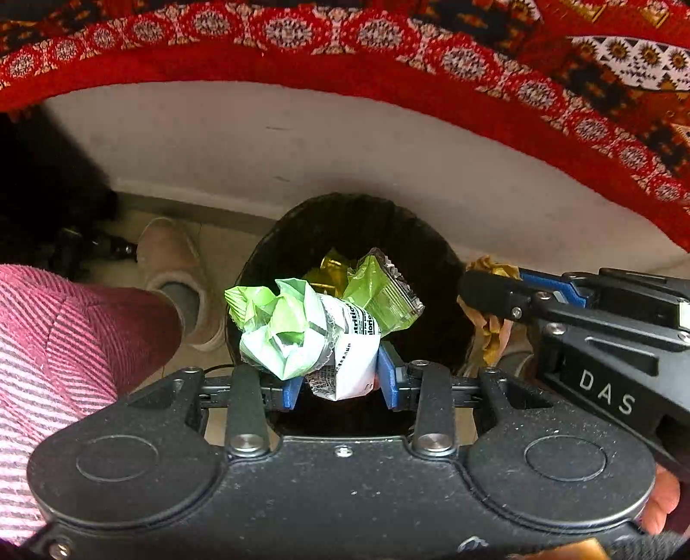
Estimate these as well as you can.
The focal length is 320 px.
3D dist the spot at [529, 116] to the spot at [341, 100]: 15.5 cm
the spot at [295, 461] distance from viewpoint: 5.5 cm
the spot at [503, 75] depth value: 14.8 cm
